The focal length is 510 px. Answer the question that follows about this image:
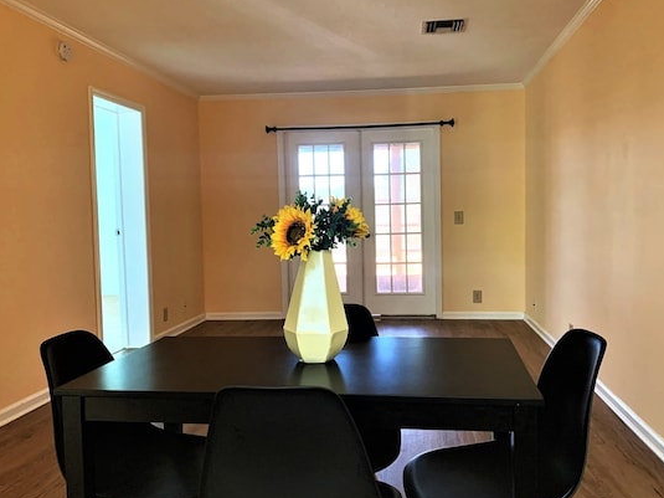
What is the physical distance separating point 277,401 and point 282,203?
4.72 meters

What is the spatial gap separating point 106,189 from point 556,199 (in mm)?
5400

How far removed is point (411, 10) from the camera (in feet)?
10.7

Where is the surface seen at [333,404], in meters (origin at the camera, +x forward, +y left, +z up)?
(1.03, 0.00, -0.31)

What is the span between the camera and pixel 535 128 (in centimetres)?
485

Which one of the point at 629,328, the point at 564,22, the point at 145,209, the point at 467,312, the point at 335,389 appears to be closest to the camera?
the point at 335,389

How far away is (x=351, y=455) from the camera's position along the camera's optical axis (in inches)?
42.2

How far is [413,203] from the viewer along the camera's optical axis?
18.2 feet

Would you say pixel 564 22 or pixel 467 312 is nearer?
pixel 564 22

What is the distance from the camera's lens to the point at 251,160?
576cm

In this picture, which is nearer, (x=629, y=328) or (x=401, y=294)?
(x=629, y=328)

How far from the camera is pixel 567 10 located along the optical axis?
3285 mm

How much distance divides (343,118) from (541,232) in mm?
2402

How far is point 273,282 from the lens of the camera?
19.1 feet

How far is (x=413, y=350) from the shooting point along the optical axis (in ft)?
5.34

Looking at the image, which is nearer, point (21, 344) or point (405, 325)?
point (21, 344)

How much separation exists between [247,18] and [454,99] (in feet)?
9.01

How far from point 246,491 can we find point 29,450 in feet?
6.86

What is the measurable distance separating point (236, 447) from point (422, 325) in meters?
4.28

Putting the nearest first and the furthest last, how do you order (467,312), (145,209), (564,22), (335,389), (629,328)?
(335,389) < (629,328) < (564,22) < (145,209) < (467,312)

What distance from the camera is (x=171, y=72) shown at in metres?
4.75

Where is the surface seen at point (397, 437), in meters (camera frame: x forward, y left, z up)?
(1.73, -0.22, -0.64)

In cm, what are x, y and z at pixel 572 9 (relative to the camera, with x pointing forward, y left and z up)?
(326, -156, 155)
